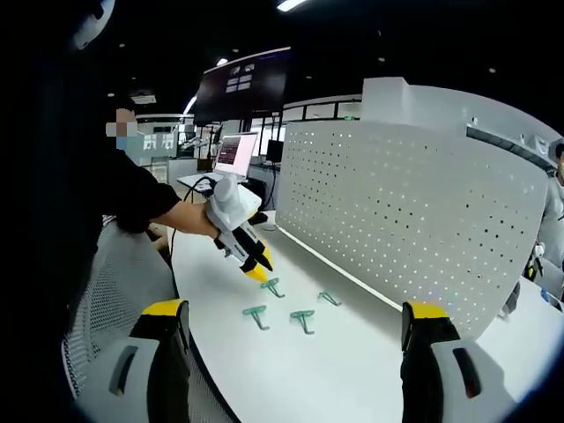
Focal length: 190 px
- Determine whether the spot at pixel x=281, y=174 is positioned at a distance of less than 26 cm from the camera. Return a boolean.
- False
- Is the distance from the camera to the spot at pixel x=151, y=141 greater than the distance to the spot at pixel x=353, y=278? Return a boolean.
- True
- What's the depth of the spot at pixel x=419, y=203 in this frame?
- Around 28.5 cm
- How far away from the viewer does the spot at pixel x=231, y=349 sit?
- Around 21.8 cm
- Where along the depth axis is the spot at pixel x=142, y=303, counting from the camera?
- Around 19.8 cm
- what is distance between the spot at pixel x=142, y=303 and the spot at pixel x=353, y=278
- Around 44.8 cm
